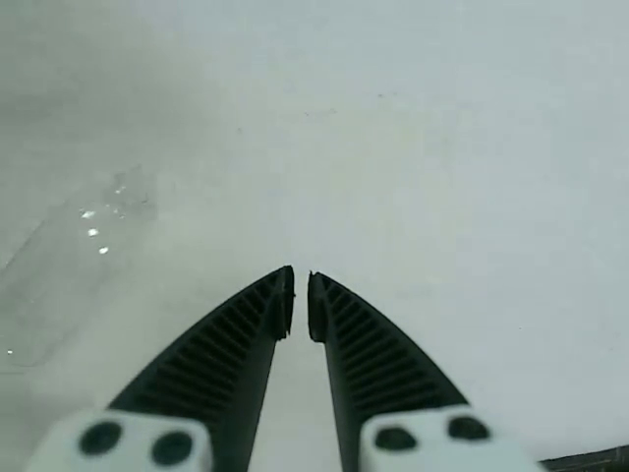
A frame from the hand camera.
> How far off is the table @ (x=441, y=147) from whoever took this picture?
212 mm.
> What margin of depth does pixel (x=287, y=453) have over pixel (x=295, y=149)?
60 mm.
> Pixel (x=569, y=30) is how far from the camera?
193 mm.
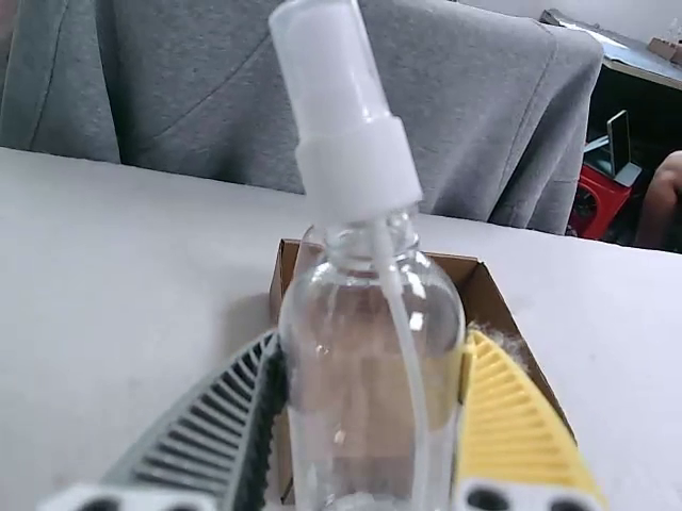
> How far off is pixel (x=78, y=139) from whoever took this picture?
475 mm.
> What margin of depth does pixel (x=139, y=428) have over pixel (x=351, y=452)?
142 mm.
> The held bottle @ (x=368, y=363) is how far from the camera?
106 mm.
